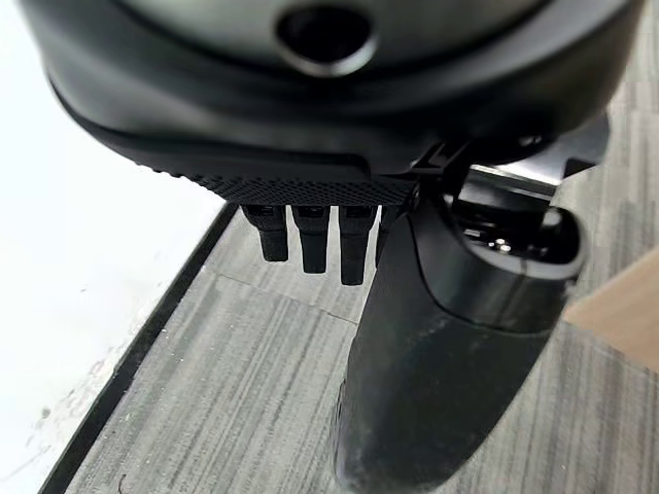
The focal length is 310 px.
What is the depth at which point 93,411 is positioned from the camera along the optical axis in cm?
56.7

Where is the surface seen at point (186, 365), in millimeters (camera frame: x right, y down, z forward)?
(-308, 209, 614)

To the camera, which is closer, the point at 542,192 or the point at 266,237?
the point at 542,192

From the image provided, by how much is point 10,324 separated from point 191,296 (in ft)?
0.94

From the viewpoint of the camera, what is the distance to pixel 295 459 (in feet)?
1.74

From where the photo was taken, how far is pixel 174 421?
57.4cm

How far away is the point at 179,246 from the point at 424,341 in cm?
69.2

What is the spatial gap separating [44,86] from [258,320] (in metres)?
0.47

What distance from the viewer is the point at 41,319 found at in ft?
1.47

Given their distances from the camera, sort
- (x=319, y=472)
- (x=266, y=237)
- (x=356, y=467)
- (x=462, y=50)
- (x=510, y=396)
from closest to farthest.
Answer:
(x=462, y=50) < (x=510, y=396) < (x=356, y=467) < (x=266, y=237) < (x=319, y=472)

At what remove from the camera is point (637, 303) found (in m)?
0.43

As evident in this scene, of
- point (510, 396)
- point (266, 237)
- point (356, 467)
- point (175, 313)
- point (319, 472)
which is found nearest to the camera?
point (510, 396)

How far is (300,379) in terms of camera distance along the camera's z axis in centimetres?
58.4

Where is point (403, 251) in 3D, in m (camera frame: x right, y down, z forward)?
(0.013, -0.002, 0.067)

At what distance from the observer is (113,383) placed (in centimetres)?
59.0

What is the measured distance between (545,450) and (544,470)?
0.097ft

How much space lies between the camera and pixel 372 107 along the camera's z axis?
50mm

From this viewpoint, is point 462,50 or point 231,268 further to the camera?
point 231,268

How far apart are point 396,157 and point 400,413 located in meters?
0.06

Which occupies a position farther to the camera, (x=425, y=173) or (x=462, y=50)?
(x=425, y=173)

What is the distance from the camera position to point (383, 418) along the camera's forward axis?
7.6 centimetres

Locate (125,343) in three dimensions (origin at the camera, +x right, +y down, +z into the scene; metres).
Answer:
(-0.416, 0.159, 0.594)

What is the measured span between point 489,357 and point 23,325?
605 mm
